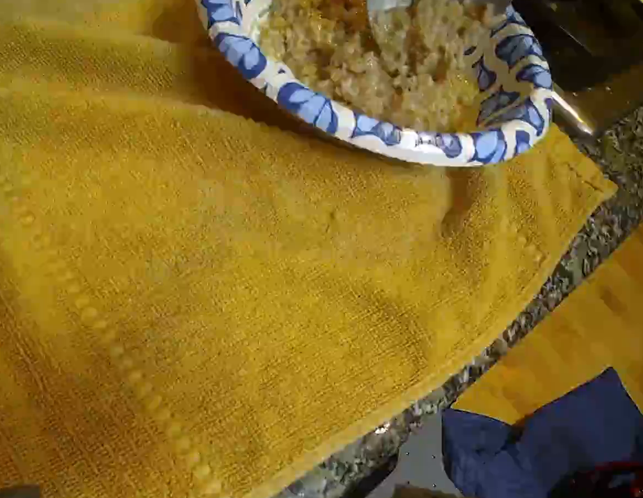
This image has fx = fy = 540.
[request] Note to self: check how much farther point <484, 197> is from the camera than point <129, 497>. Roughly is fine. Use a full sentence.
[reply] Behind point <129, 497>, at a greater camera distance, sits point <484, 197>, by 115 mm.
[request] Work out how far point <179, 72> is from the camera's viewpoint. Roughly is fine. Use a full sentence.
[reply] Point <179, 72> has a depth from the camera of 254 mm.
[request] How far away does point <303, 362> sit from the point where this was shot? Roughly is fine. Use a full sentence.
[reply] The estimated depth of point <303, 362> from the camera is 208 mm.
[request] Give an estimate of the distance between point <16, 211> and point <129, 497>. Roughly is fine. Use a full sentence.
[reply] The direct distance between point <16, 211> and point <129, 497> works out to 124 mm.
